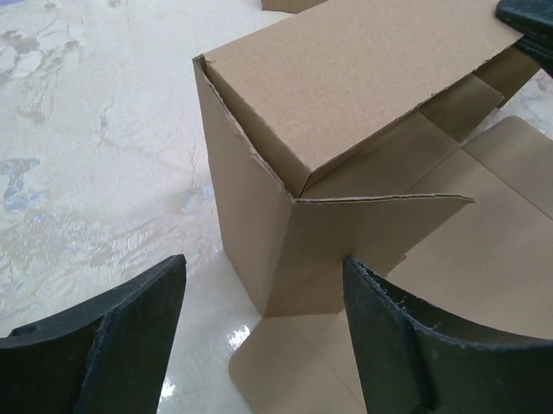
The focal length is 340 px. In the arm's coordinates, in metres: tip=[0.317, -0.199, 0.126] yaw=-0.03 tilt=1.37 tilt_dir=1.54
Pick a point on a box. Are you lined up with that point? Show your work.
Box: pixel (333, 108)
Where the gripper would land if it went straight down: (263, 278)
Gap right in the picture ~ 0.022 m
Gap up in the picture ~ 0.034 m
Picture right, in the arm's axes = (cos(yaw), sin(yaw)) = (cos(-0.03), sin(-0.03)) = (1.000, -0.030)
Picture up, in the arm's axes = (-sin(yaw), cos(yaw)) = (0.030, 1.000)
Move = gap right * picture right + gap up * picture up = 0.022 * (1.000, -0.030) + 0.034 * (0.030, 1.000) = (0.023, 0.033) m
Target = tip + move = (0.317, -0.199) + (0.023, 0.033) = (0.340, -0.166) m
Length of the move = sqrt(0.023**2 + 0.033**2) = 0.040 m
Lined up (within 0.02 m)? 0.040 >= 0.02, so no
